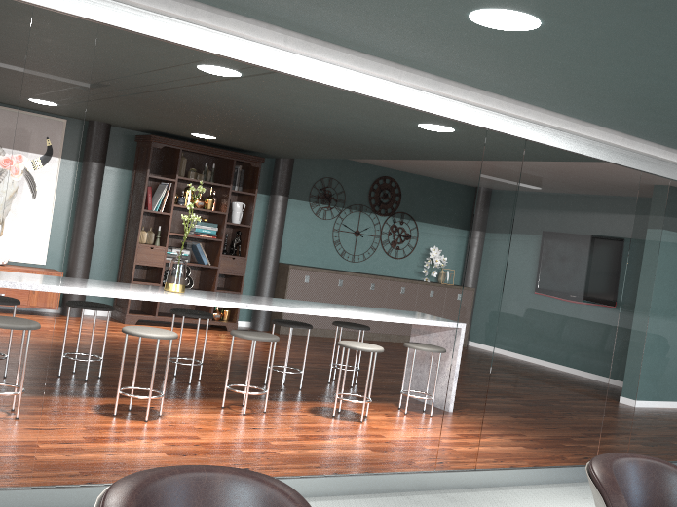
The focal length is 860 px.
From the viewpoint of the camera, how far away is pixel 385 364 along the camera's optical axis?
8.89 metres

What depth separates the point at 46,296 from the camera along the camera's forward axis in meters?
3.30

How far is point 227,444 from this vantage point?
187 inches

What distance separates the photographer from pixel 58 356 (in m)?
6.65

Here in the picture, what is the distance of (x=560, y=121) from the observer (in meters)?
4.56

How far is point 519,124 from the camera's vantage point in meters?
4.50

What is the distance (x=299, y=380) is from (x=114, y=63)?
310 centimetres

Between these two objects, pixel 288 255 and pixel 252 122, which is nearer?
pixel 252 122

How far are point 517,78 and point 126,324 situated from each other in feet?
20.3

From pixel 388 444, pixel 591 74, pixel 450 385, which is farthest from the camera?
pixel 388 444

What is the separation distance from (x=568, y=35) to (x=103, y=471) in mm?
2738

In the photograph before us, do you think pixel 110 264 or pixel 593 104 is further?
pixel 110 264

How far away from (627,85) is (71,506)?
2838mm

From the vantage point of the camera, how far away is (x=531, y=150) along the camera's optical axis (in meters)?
4.59

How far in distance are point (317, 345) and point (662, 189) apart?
5083 mm

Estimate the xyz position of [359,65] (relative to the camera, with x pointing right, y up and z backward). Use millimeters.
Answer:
(96, 836, -3841)

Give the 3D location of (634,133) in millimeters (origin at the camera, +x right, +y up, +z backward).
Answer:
(1651, 668, -4764)

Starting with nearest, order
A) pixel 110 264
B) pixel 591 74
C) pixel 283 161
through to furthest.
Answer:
pixel 591 74 < pixel 110 264 < pixel 283 161

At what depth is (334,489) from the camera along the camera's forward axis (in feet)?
13.4

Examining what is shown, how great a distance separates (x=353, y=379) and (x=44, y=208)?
4278mm

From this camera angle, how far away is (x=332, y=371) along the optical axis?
791 cm

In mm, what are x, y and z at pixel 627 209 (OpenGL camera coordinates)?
(1716, 260, -5070)

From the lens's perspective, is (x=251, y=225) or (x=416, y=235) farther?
(x=416, y=235)
